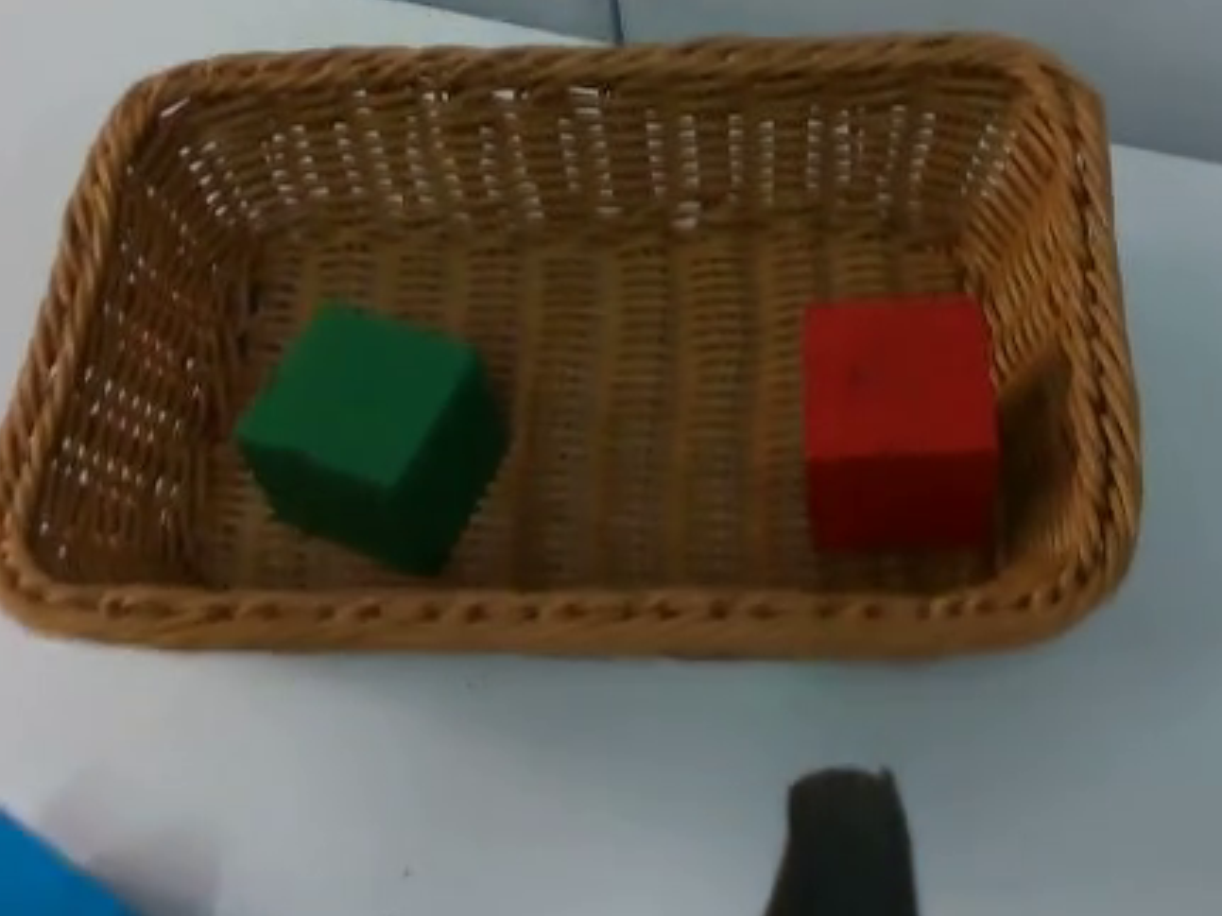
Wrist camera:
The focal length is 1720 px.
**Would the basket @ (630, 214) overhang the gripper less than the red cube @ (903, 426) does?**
no

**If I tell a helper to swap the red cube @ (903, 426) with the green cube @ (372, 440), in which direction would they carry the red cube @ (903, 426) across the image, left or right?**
left

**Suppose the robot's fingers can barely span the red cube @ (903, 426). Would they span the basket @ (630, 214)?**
no

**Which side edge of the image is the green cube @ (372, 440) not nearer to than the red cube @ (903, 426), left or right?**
right

